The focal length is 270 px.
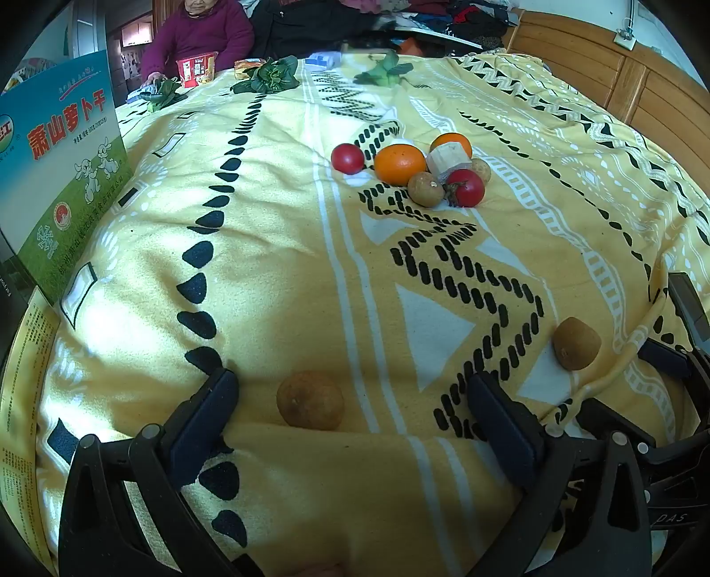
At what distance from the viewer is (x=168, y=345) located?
0.08 meters

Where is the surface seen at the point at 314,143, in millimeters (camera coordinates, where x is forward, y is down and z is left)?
(212, -133, 35)

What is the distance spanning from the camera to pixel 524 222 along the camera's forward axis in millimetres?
157

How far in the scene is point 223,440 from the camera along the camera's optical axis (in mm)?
72

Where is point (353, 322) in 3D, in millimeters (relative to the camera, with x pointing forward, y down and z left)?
(98, 10, 0)

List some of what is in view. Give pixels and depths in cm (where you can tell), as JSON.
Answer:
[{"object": "wooden block", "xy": [448, 161], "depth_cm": 16.8}, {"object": "red snack packet", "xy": [197, 69]}, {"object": "purple sweater", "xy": [199, 35]}]

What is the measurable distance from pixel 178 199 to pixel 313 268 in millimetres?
112

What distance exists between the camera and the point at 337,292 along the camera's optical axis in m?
0.10

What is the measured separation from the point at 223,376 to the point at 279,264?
5.5 cm

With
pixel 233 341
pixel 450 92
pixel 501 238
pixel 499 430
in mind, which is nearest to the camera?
pixel 499 430

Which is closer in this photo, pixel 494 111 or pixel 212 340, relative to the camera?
pixel 212 340

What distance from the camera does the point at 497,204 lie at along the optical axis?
16.9 centimetres

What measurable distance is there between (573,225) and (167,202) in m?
0.29

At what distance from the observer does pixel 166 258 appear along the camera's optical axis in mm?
108

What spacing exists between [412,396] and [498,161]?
223mm

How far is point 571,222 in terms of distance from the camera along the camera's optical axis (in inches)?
6.19

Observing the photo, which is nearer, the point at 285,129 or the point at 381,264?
the point at 381,264

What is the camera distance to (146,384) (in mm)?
73
